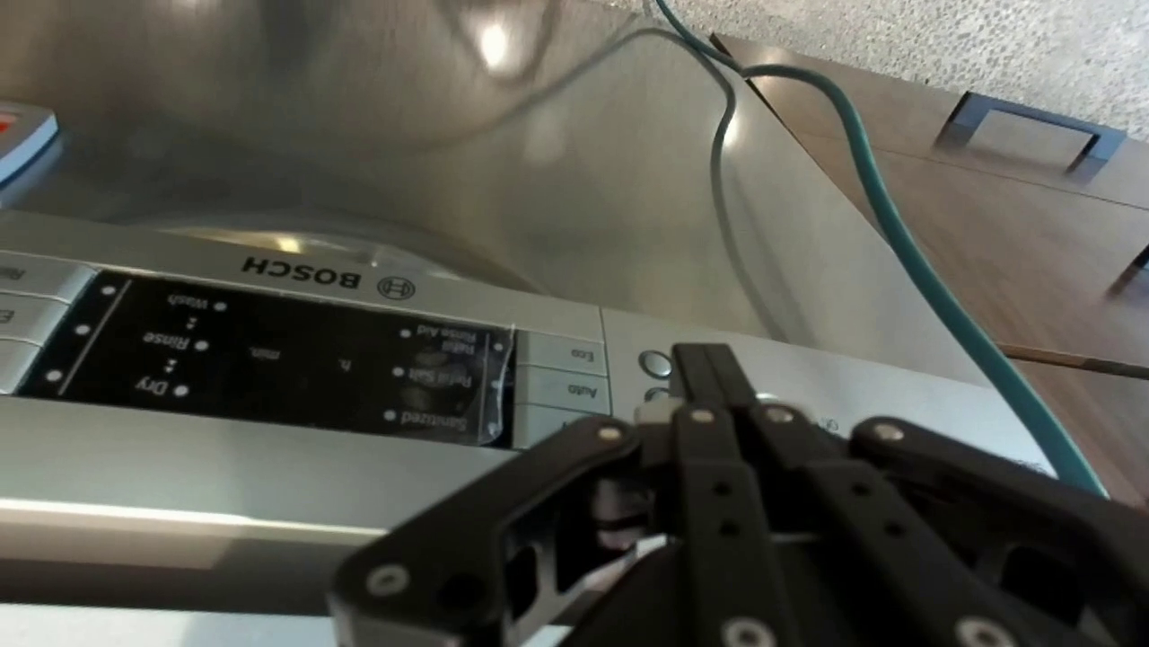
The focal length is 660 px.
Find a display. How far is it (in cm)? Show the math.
Location: (296, 345)
Endpoints: (95, 338), (494, 382)
Span in the image = sqrt((494 - 95)**2 + (382 - 338)**2) = 401 px
Physical span ~ 10.6 cm
Distance = focal length * physical span / span in the image = 660 * 10.6 / 401 = 17.4 cm
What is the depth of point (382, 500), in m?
0.160
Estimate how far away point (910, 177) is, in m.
0.528
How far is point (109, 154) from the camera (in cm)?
26.8
